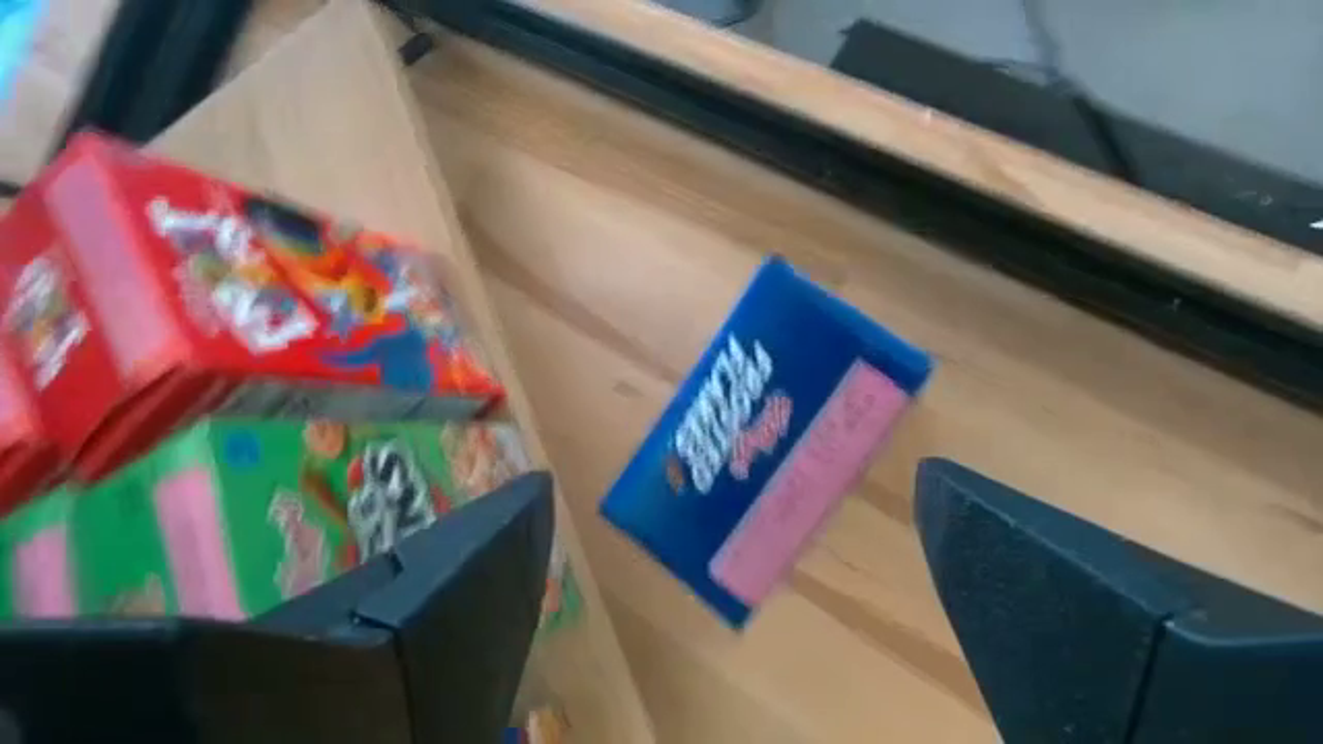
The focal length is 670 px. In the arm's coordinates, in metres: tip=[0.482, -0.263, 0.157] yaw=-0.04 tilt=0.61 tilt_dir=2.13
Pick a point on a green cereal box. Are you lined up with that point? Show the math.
Green cereal box: at (263, 503)
Where the gripper would land if it went straight down: (782, 483)
Gap right in the image ≈ -0.101 m
Gap up in the image ≈ -0.005 m
Image right, in the arm's axes = (cos(yaw), sin(yaw)) = (cos(-0.04), sin(-0.04)) = (0.999, -0.040)
Image up, in the arm's axes = (-sin(yaw), cos(yaw)) = (0.040, 0.999)
Move = gap right * image right + gap up * image up = -0.101 * (0.999, -0.040) + (-0.005) * (0.040, 0.999) = (-0.101, -0.001) m
Goal = tip + move = (0.482, -0.263) + (-0.101, -0.001) = (0.381, -0.264) m
Length of the move = sqrt((-0.101)^2 + (-0.001)^2) = 0.101 m
Lined up (within 0.02 m)? 0.101 >= 0.02, so no
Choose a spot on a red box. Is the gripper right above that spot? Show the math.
Red box: at (263, 311)
Where the gripper would land if it went straight down: (782, 483)
Gap right in the image ≈ -0.124 m
Gap up in the image ≈ 0.041 m
Image right, in the arm's axes = (cos(yaw), sin(yaw)) = (cos(-0.04), sin(-0.04)) = (0.999, -0.040)
Image up, in the arm's axes = (-sin(yaw), cos(yaw)) = (0.040, 0.999)
Move = gap right * image right + gap up * image up = -0.124 * (0.999, -0.040) + 0.041 * (0.040, 0.999) = (-0.122, 0.046) m
Goal = tip + move = (0.482, -0.263) + (-0.122, 0.046) = (0.360, -0.217) m
Length of the move = sqrt((-0.122)^2 + 0.046^2) = 0.130 m
Lined up (within 0.02 m)? 0.130 >= 0.02, so no
